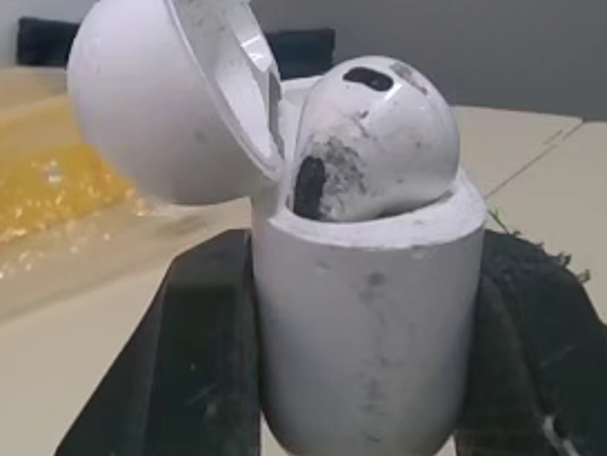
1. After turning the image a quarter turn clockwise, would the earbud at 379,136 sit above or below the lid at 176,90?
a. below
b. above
a
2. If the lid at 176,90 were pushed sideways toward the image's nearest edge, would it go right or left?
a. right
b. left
b
